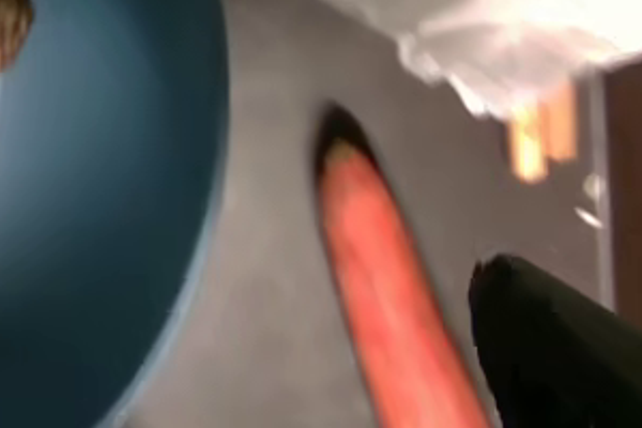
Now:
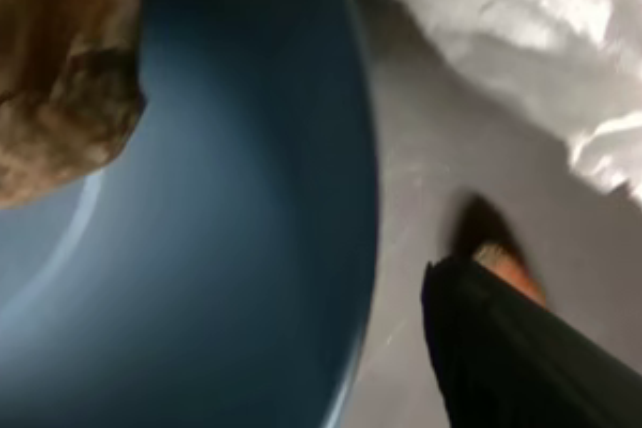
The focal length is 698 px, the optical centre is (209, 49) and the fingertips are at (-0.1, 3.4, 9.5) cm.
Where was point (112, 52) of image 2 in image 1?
out of view
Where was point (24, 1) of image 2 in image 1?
out of view
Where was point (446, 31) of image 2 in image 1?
out of view
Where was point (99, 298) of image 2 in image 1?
[1, 203]
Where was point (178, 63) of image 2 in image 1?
out of view
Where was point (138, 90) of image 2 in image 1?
[28, 2]
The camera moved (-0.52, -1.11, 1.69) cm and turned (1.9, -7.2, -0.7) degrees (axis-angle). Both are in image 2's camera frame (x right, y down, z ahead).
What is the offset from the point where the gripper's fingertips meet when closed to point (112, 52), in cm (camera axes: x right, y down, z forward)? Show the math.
In image 1: out of view, so can't triangulate
Depth by eye: about 10.7 cm
Right of the camera = (x - centre x) * depth / focal length = (112 - 209) * 10.7 / 698 = -1.5 cm
Down from the camera = (y - centre y) * depth / focal length = (52 - 49) * 10.7 / 698 = 0.0 cm
From the fingertips = (right, down, depth) - fingertips = (-1.5, 0.0, 10.7) - (-0.1, 3.4, 9.5) = (-1.4, -3.4, 1.2) cm
Is that point where the fingertips would close? no
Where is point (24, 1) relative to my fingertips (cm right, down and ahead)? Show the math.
In image 1: out of view, so can't triangulate
Depth by eye: about 10.6 cm
Right of the camera = (x - centre x) * depth / focal length = (24 - 209) * 10.6 / 698 = -2.8 cm
Down from the camera = (y - centre y) * depth / focal length = (1 - 49) * 10.6 / 698 = -0.7 cm
From the fingertips = (right, down, depth) - fingertips = (-2.8, -0.7, 10.6) - (-0.1, 3.4, 9.5) = (-2.7, -4.1, 1.1) cm
Is that point where the fingertips would close? no
